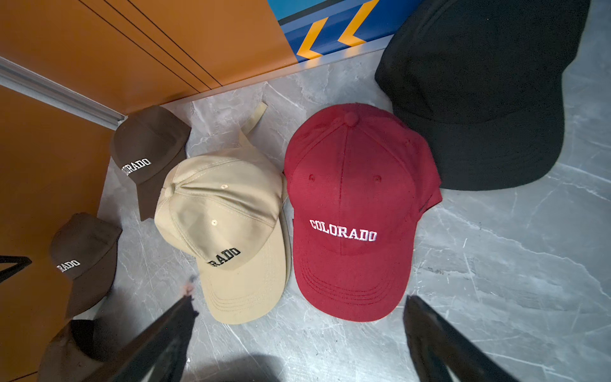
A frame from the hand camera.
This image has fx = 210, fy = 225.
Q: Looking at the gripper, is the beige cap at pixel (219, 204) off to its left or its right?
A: left
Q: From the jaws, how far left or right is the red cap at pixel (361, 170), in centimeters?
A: right 6.2
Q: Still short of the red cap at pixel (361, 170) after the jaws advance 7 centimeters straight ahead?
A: yes
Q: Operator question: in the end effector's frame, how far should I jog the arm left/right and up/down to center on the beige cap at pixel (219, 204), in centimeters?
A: left 11.0, down 6.3
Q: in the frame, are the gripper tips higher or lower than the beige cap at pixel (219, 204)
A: lower
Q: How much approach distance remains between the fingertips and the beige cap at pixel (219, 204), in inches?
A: 7.4
